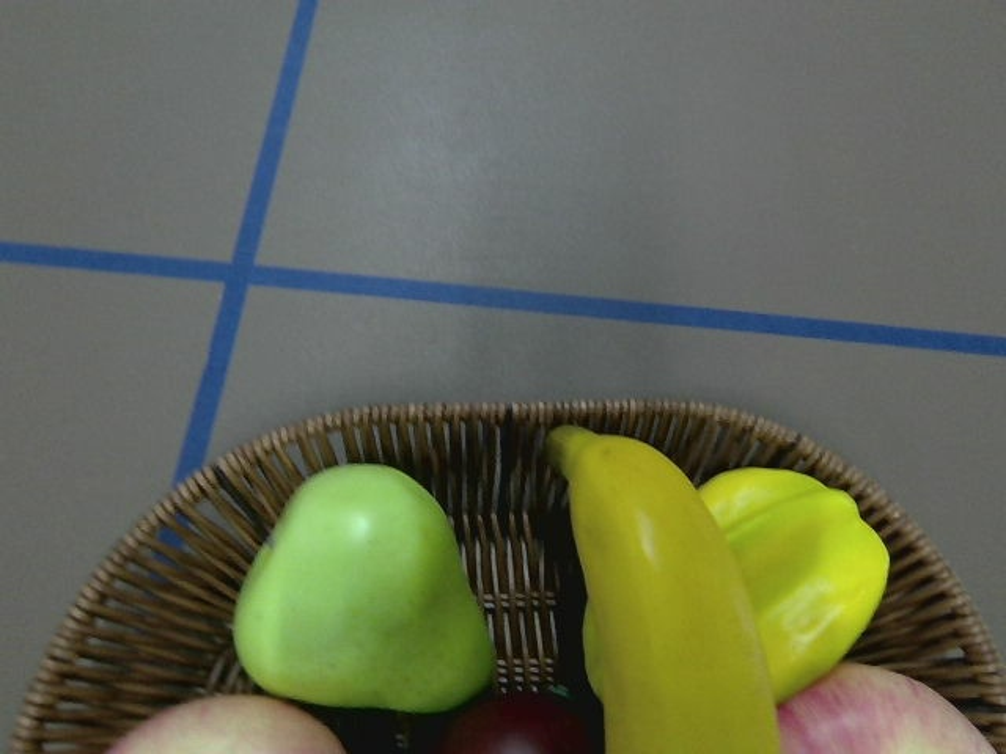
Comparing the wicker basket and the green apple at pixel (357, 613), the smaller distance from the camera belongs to the green apple.
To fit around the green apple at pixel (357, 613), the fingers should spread 6 centimetres.
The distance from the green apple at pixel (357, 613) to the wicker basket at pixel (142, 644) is 8 centimetres.
